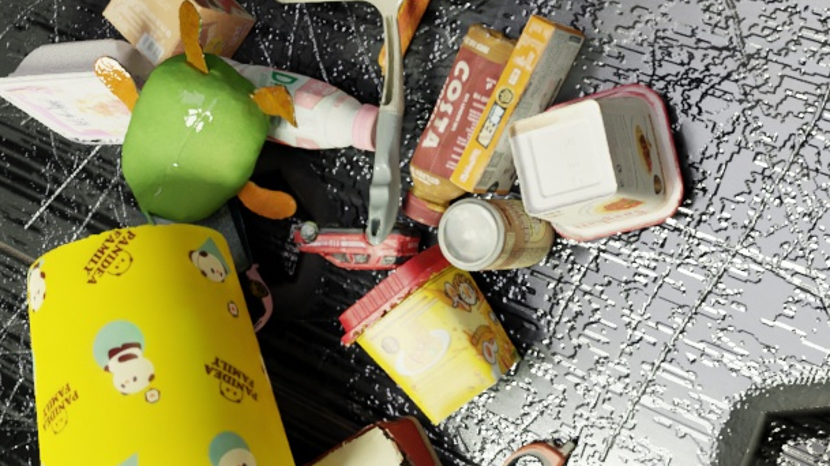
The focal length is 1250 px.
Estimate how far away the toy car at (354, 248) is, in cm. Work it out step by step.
Endpoints: (290, 234), (419, 250)
Actual span ≈ 11.9 cm
Span in pixels = √((419 - 290)² + (250 - 234)²) = 130 px
Distance from the camera = focal length × actual span / span in pixels = 1250 × 11.9 / 130 = 114.4 cm
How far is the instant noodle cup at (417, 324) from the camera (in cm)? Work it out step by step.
Endpoints: (382, 279), (478, 395)
Actual span ≈ 12.9 cm
Span in pixels = √((478 - 382)² + (395 - 279)²) = 151 px
Distance from the camera = focal length × actual span / span in pixels = 1250 × 12.9 / 151 = 106.8 cm
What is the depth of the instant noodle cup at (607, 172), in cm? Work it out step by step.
Endpoints: (518, 184), (675, 147)
Actual span ≈ 12.8 cm
Span in pixels = √((675 - 518)² + (184 - 147)²) = 161 px
Distance from the camera = focal length × actual span / span in pixels = 1250 × 12.8 / 161 = 99.4 cm
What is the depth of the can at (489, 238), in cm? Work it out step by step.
Endpoints: (437, 233), (555, 234)
Actual span ≈ 9.8 cm
Span in pixels = √((555 - 437)² + (234 - 233)²) = 118 px
Distance from the camera = focal length × actual span / span in pixels = 1250 × 9.8 / 118 = 103.8 cm
